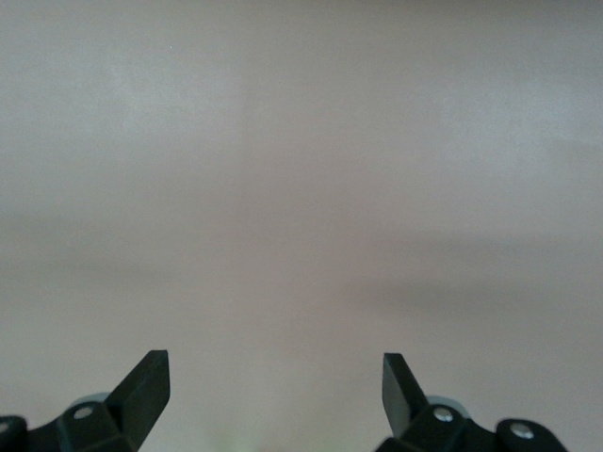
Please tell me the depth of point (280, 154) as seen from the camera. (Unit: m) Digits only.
0.550
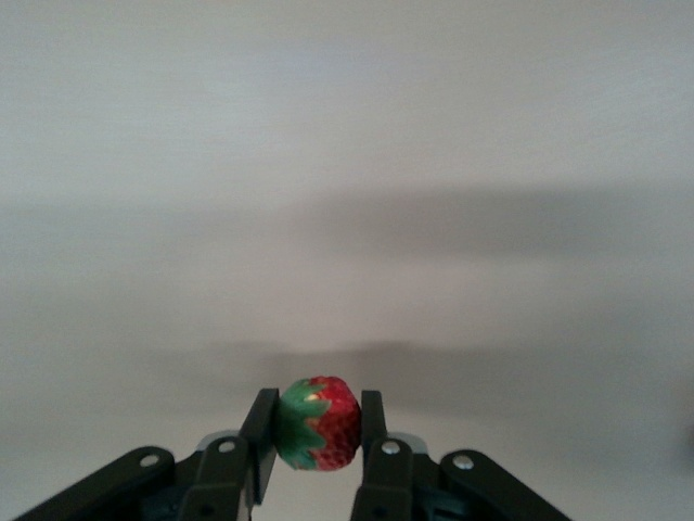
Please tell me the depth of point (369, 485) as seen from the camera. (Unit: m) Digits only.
0.095
